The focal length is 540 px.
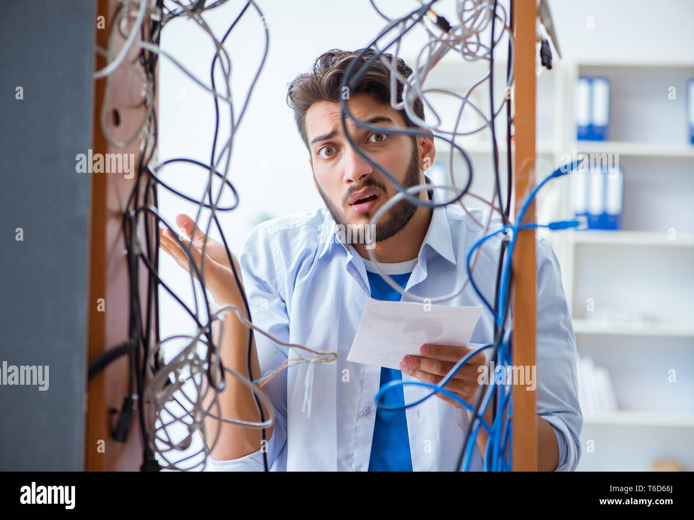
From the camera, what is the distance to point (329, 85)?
51.3 inches

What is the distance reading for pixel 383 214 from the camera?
4.25 feet

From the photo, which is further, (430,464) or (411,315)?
(430,464)

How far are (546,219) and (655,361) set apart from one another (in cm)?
88

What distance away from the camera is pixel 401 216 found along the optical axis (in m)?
1.32

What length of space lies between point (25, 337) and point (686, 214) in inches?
115

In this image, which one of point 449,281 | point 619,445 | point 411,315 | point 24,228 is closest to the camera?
point 24,228

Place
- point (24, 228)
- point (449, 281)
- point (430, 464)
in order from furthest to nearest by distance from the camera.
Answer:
1. point (449, 281)
2. point (430, 464)
3. point (24, 228)

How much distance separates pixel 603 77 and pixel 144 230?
8.54ft

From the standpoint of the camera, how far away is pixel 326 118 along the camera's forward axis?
4.29 feet

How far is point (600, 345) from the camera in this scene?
268cm

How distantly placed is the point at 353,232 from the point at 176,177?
5.67 ft

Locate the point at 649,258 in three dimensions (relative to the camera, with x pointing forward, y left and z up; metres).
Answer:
(2.68, -1.51, 0.01)

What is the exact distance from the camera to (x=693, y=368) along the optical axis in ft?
8.68

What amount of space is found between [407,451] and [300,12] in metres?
2.41

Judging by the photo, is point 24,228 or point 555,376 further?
point 555,376

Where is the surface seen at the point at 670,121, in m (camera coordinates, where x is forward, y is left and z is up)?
(2.70, -1.63, 0.69)

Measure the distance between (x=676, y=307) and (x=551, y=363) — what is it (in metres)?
1.97

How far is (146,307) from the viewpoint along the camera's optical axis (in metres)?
0.84

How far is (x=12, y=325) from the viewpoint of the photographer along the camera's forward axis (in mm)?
594

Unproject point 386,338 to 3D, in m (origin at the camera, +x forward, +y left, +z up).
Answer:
(0.82, -0.06, -0.12)

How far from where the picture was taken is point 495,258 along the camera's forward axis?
1.32 metres

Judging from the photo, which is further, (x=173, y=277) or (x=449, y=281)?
(x=173, y=277)
